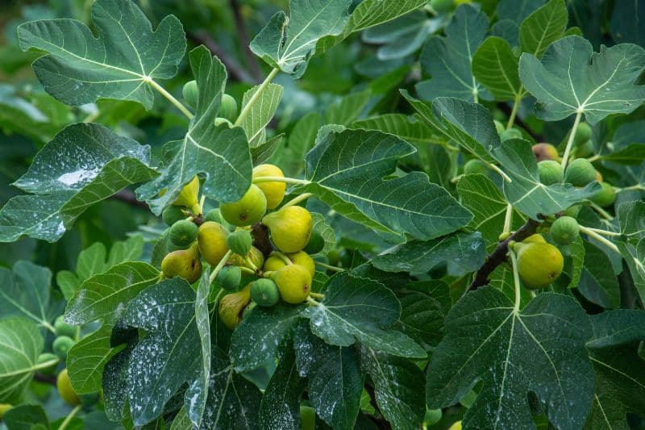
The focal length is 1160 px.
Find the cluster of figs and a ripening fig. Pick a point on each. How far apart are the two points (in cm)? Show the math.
Cluster of figs: pixel (239, 248), depth: about 112.1 cm
Ripening fig: pixel (289, 227), depth: about 115.0 cm
Difference in the image plane: about 5.2 cm
Depth difference = 115.0 - 112.1 = 2.9 cm
Total distance = sqrt(difference in the image plane^2 + depth difference^2) = sqrt(5.2^2 + 2.9^2) = 6.0 cm
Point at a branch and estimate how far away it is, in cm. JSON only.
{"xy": [501, 253], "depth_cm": 120.2}
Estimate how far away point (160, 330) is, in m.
1.151
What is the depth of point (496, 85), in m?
1.464
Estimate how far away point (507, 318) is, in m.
1.172
